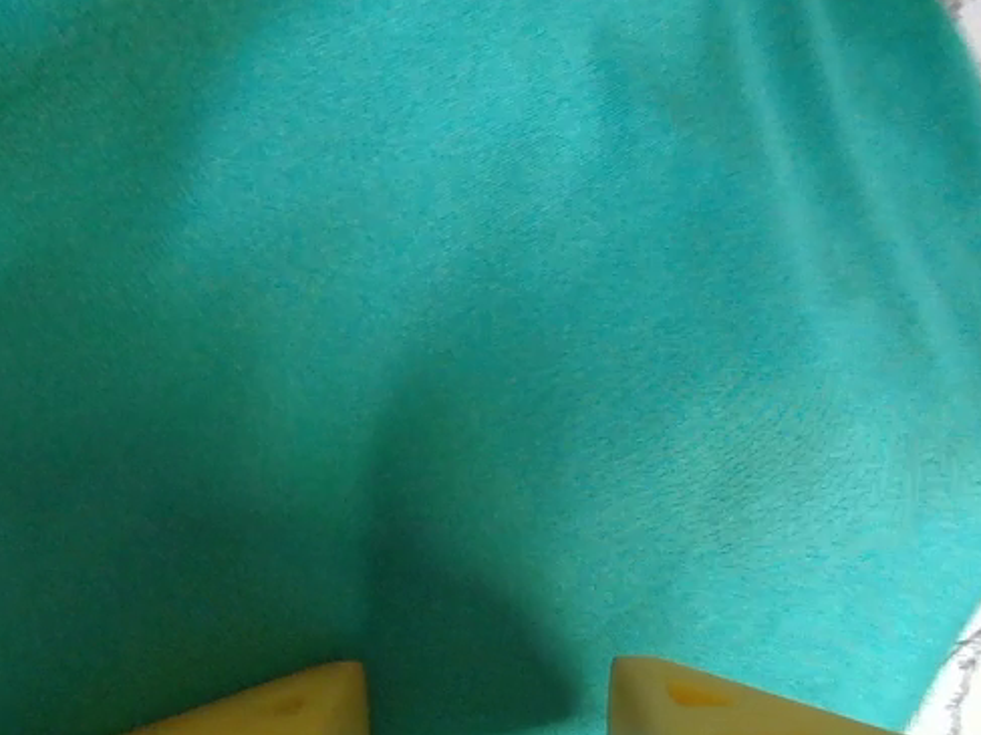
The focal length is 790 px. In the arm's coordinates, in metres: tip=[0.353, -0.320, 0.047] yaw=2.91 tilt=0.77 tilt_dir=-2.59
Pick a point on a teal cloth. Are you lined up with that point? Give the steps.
Teal cloth: pixel (482, 309)
Spot straight below the gripper: (439, 671)
Gap right in the image ≈ 0.008 m
Gap up in the image ≈ 0.049 m
Image right, in the arm's axes = (cos(yaw), sin(yaw)) = (cos(2.91), sin(2.91)) = (-0.973, 0.230)
Image up, in the arm's axes = (-sin(yaw), cos(yaw)) = (-0.230, -0.973)
Move = gap right · image right + gap up · image up = 0.008 · (-0.973, 0.230) + 0.049 · (-0.230, -0.973) = (-0.019, -0.046) m
New position = tip + move = (0.353, -0.320) + (-0.019, -0.046) = (0.334, -0.366) m
Length of the move = √((-0.019)² + (-0.046)²) = 0.050 m
Lined up (within 0.02 m)? 0.050 ≥ 0.02, so no
